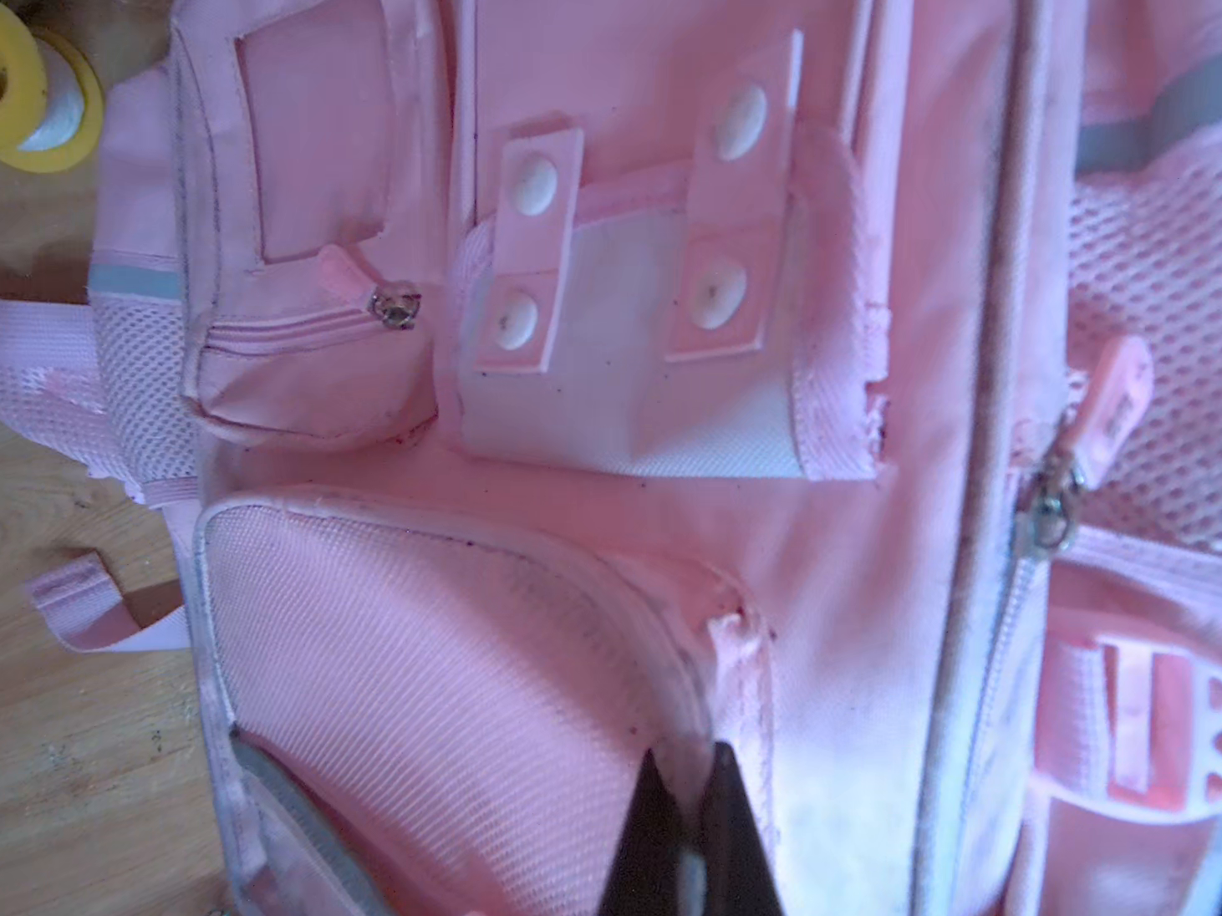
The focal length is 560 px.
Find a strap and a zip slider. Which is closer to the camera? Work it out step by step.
Strap: at (74, 596), depth ≈ 27.6 cm
Zip slider: at (1117, 401), depth ≈ 8.7 cm
Compare the depths: 8.7 < 27.6
Answer: zip slider
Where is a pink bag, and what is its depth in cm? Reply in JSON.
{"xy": [771, 363], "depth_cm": 10.1}
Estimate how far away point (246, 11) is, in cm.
18.7
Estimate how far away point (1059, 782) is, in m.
0.11
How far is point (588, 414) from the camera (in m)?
0.13
